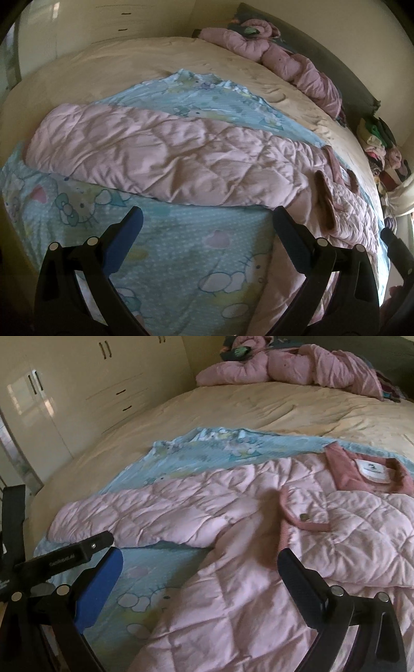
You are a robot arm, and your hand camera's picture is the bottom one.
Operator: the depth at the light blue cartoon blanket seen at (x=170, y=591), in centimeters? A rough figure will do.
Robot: 25 cm.
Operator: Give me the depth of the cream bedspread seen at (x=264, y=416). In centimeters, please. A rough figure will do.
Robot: 64 cm.
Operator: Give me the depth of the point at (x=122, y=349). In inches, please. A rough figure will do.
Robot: 54 in.
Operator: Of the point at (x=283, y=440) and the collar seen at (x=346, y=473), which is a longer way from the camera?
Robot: The point at (x=283, y=440).
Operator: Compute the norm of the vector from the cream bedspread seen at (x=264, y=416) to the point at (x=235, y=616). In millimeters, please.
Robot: 659 mm.
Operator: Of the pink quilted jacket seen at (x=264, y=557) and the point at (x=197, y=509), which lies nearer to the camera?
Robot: The pink quilted jacket seen at (x=264, y=557).
